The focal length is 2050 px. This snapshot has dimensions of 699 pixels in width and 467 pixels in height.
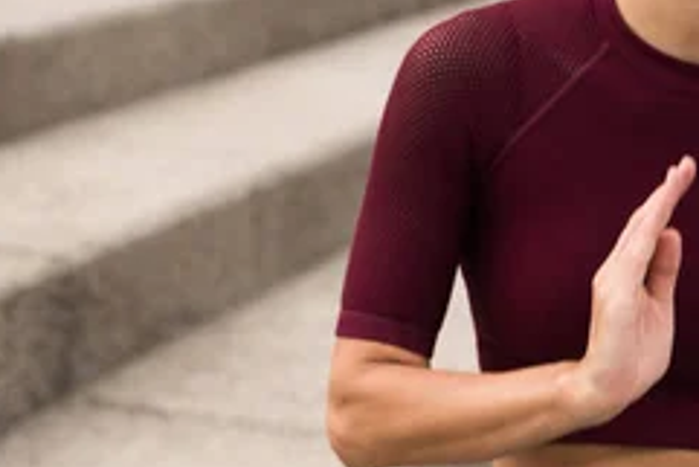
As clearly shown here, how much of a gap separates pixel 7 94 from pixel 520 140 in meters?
2.72

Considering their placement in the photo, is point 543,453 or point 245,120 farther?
point 245,120

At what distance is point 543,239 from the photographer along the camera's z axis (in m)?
1.48

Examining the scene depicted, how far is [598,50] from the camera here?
58.7 inches

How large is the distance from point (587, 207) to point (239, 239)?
2338 mm

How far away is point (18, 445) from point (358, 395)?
1709 mm

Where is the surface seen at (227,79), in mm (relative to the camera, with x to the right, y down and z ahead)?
(-290, -364, 4875)

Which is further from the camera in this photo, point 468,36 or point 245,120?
point 245,120

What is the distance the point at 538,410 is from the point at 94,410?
1972mm

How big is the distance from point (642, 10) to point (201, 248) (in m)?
2.21

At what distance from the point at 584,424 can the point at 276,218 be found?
8.51 feet

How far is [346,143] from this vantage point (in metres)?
4.22

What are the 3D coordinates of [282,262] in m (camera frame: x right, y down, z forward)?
(-0.13, 0.06, 4.00)

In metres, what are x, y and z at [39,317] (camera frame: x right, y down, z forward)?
(-0.48, 0.13, 3.16)

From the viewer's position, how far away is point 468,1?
21.0 feet

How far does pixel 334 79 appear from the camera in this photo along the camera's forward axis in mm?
4900

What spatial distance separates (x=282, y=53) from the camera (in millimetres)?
5265

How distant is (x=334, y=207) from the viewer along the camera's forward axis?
4183 mm

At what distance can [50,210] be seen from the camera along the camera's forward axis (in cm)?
352

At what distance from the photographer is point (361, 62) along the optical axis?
16.9ft
